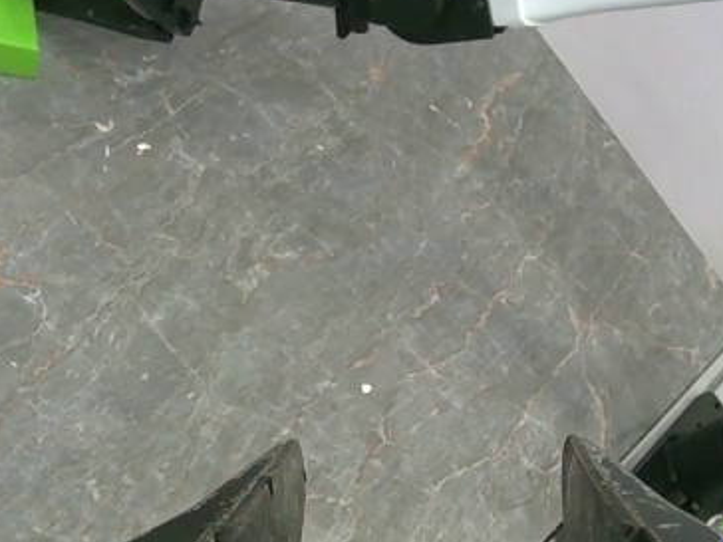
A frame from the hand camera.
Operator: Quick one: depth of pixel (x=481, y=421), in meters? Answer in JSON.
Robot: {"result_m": 0.52}
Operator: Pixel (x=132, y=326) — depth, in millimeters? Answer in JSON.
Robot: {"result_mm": 438}
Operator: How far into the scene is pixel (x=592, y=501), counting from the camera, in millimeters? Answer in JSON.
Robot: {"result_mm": 109}
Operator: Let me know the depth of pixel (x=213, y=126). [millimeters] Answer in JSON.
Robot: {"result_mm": 543}
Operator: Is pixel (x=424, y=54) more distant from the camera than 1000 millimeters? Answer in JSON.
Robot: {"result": false}
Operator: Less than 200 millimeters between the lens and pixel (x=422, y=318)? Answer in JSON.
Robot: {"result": false}
